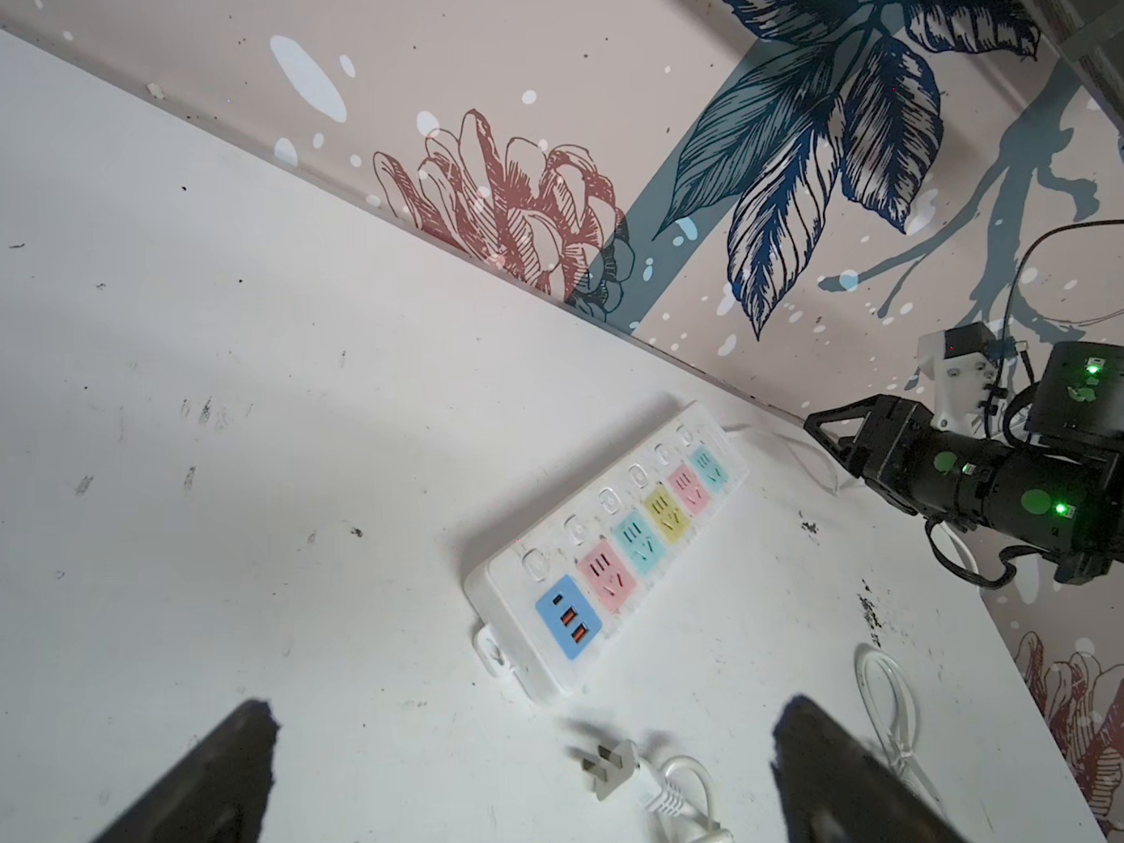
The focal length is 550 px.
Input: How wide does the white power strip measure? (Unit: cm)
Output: 7.5
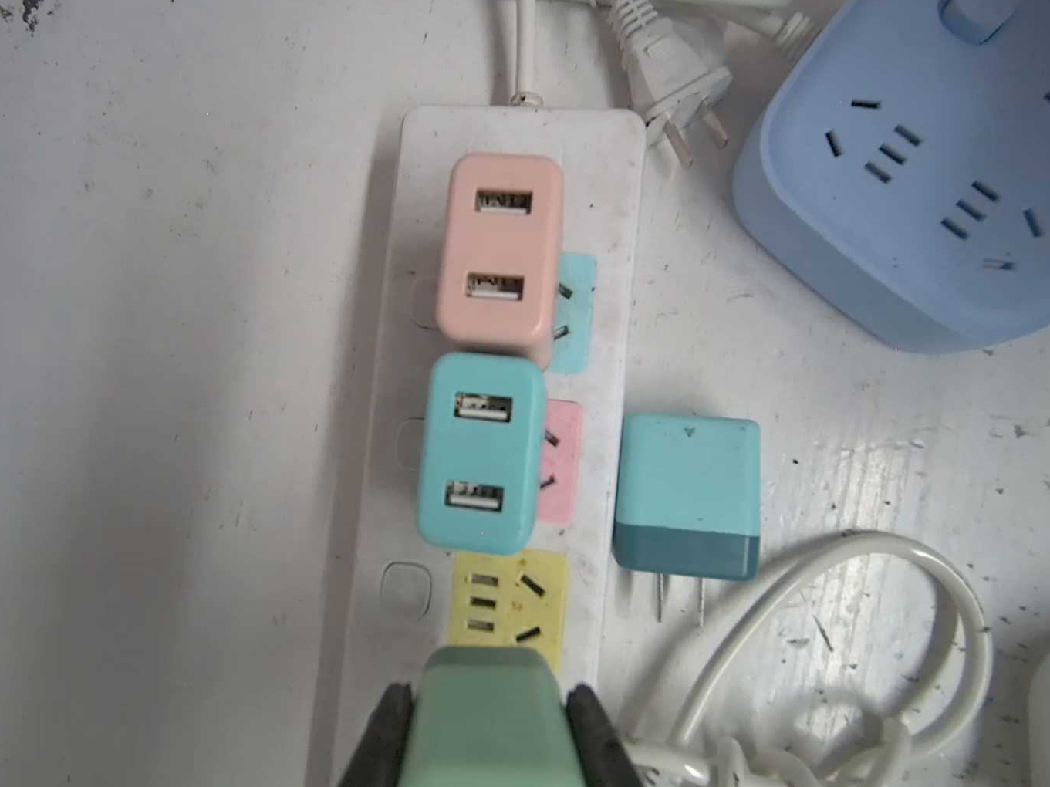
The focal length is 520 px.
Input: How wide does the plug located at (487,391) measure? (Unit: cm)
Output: 2.5
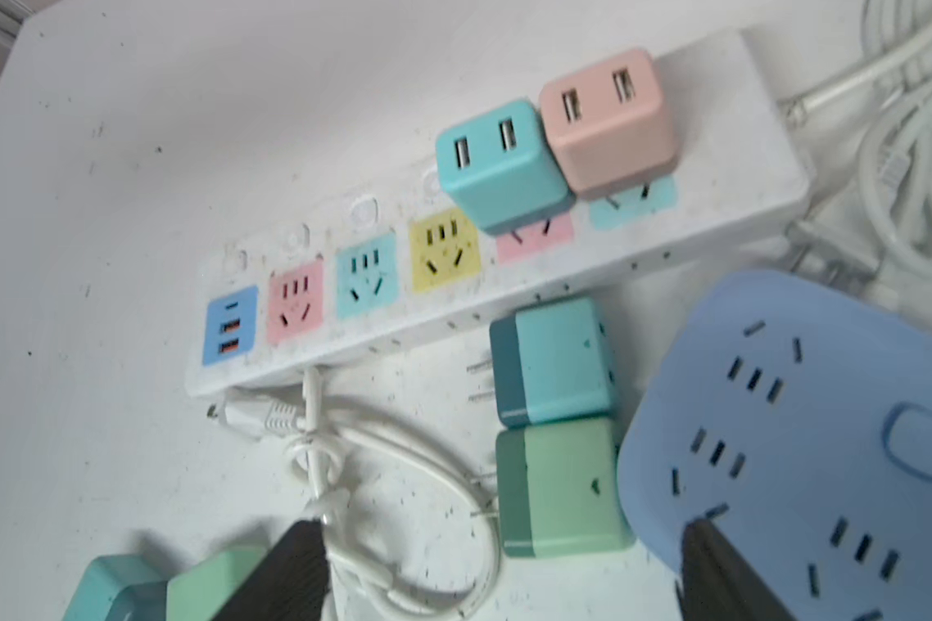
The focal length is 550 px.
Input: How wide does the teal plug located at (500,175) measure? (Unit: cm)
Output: 4.0
